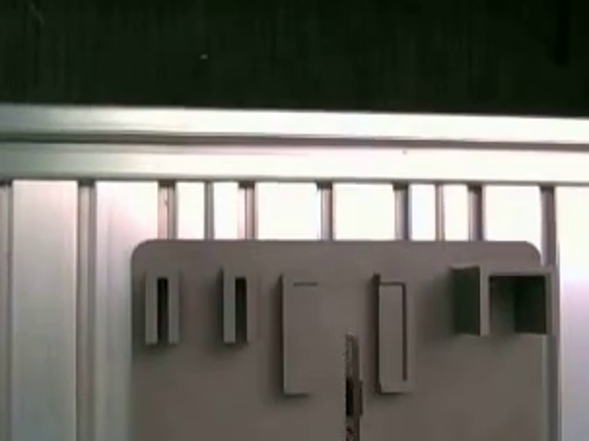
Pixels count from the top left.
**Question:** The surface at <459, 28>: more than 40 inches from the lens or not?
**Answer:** yes

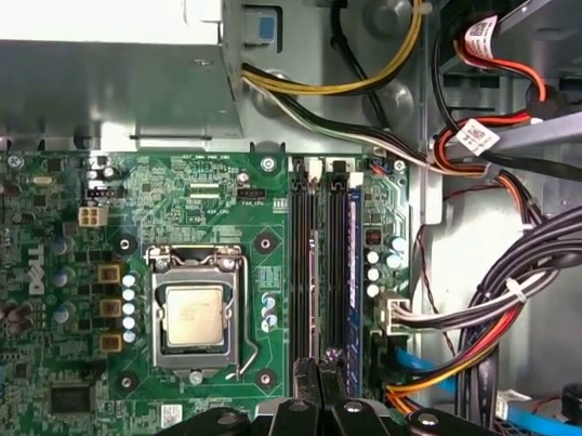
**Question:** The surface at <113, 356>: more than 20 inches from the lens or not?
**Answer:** no

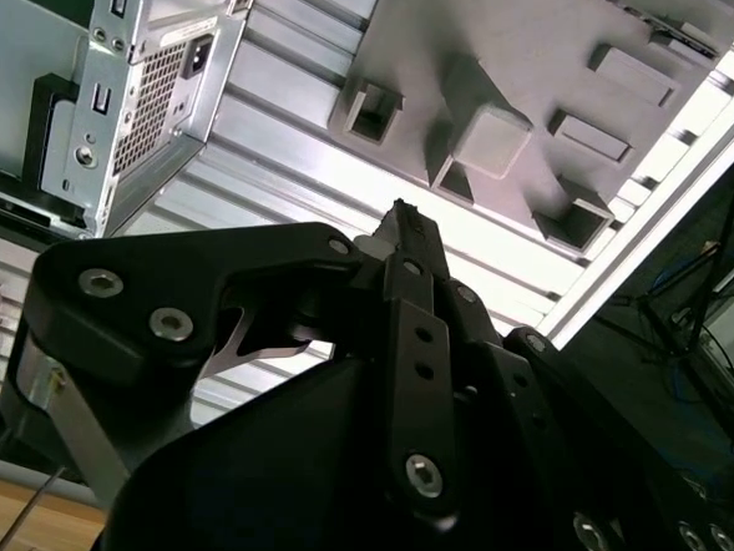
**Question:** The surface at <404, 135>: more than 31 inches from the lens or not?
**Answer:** no

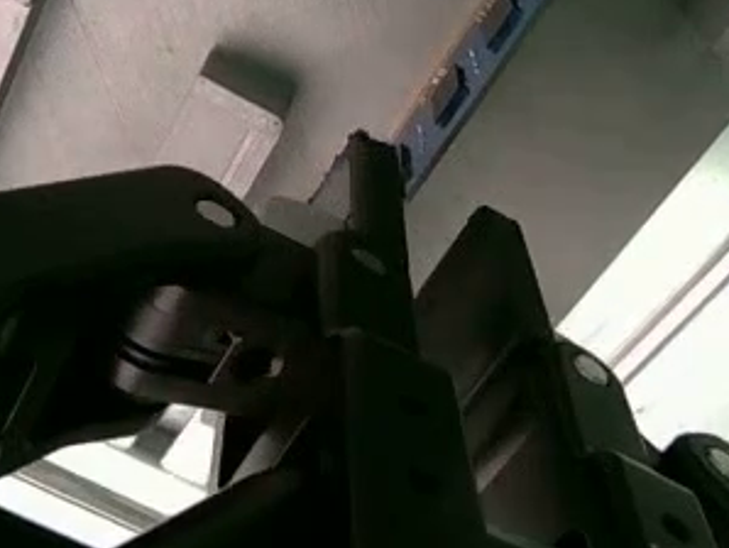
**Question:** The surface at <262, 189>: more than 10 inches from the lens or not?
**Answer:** no

